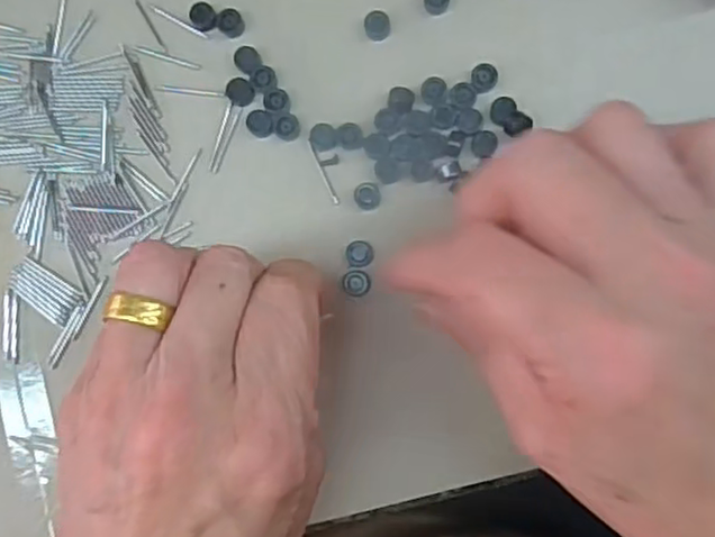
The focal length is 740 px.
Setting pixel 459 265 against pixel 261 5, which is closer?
pixel 459 265

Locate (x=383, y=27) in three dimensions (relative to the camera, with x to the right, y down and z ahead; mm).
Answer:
(9, -84, 257)

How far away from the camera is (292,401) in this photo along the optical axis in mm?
191

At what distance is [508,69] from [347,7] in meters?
0.061

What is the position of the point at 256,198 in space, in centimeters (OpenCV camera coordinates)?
(-3.5, -2.5, 26.1)

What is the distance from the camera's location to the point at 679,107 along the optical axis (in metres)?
0.247

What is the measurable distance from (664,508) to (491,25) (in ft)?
0.545

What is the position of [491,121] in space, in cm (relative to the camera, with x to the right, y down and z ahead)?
(4.6, -5.0, 25.2)

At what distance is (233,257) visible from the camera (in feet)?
0.669

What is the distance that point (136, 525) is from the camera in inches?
7.47

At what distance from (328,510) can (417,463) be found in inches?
1.35

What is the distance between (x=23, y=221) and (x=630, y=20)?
0.731 ft

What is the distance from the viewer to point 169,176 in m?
0.263

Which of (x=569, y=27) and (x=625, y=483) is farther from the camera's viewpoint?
(x=569, y=27)

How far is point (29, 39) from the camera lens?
0.270 metres

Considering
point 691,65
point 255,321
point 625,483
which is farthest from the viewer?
point 691,65

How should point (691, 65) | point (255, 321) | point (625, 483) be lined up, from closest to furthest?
point (625, 483) → point (255, 321) → point (691, 65)

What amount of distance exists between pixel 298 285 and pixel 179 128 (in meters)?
0.094

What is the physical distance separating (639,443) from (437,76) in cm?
14.3

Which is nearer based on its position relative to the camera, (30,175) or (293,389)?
(293,389)

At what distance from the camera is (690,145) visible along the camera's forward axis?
0.187m

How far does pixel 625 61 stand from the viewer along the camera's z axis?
9.87 inches

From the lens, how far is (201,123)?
263mm
